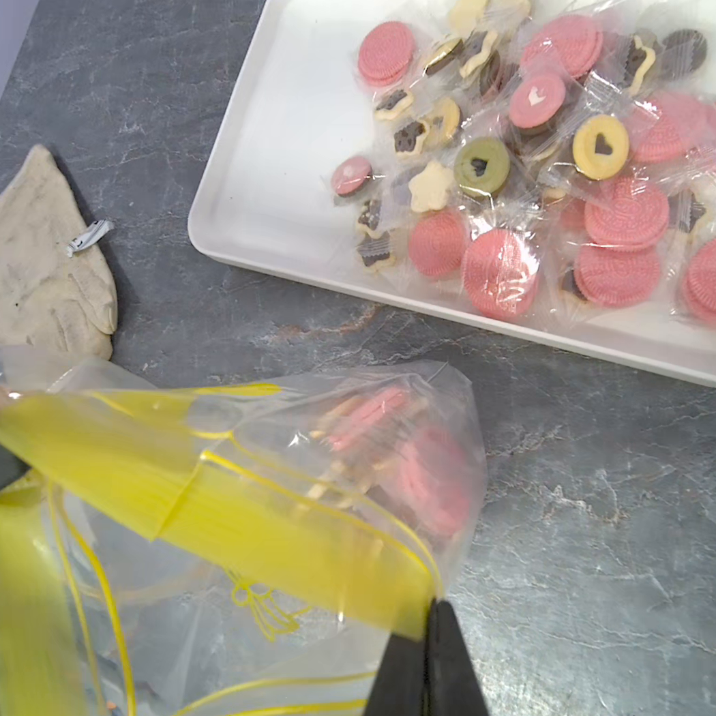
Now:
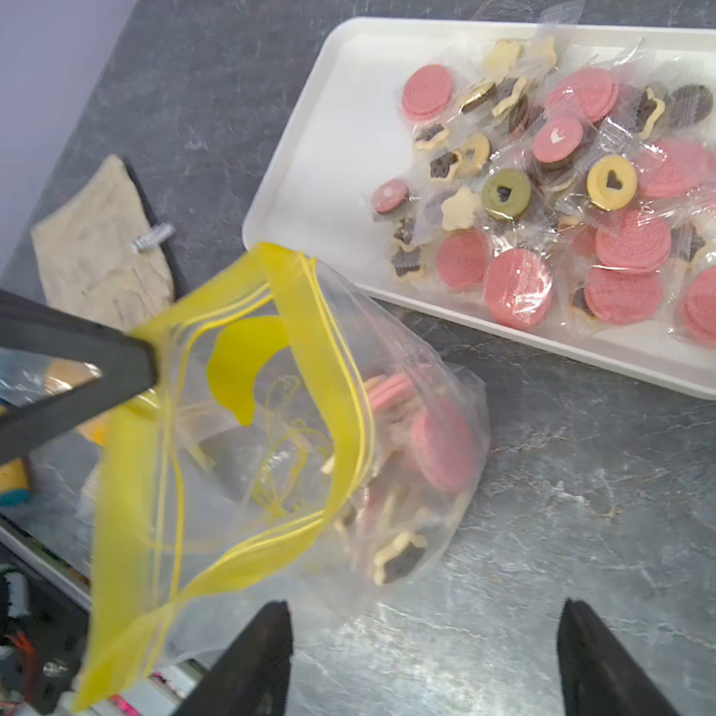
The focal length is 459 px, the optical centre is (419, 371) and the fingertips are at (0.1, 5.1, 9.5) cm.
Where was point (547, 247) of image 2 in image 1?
[530, 226]
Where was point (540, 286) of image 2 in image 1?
[525, 270]
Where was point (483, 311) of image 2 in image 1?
[463, 301]
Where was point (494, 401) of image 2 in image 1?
[481, 401]
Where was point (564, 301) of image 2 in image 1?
[552, 285]
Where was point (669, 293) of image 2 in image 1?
[668, 270]
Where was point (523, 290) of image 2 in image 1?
[506, 276]
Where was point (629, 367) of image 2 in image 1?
[627, 357]
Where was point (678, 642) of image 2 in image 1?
[695, 654]
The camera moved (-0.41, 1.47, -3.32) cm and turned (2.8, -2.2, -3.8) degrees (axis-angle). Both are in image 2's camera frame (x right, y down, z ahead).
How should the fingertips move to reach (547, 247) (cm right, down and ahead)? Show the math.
Match in image 1: (530, 226)
Lens distortion: small
Corrected for the turn = (530, 226) rotated by (-2.8, 2.2, 3.8) degrees = (556, 257)
Shift in y = 257 - 247 = 10 px
Pixels from centre = 257 - 371 = -114 px
Depth = (focal length * move down - pixels from centre * move ahead) / shift = (459 * 1.47 - (-114) * (-3.32)) / 10 = (674.73 - 378.48) / 10 = 296.25 / 10 = 29.6 cm
Right of the camera ~ 8.2 cm
Down from the camera ~ -7.4 cm
From the fingertips = (right, down, depth) - fingertips = (8.2, -7.4, 29.6) - (0.1, 5.1, 9.5) = (8.1, -12.5, 20.1) cm
Is that point where the fingertips would close? no
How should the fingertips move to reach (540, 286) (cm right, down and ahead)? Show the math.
Match in image 1: (525, 270)
Lens distortion: small, but non-square pixels can throw off triangulation
Depth ~ 29.0 cm
Right of the camera ~ 7.6 cm
Down from the camera ~ -5.0 cm
From the fingertips = (right, down, depth) - fingertips = (7.6, -5.0, 29.0) - (0.1, 5.1, 9.5) = (7.5, -10.1, 19.5) cm
Is that point where the fingertips would close? no
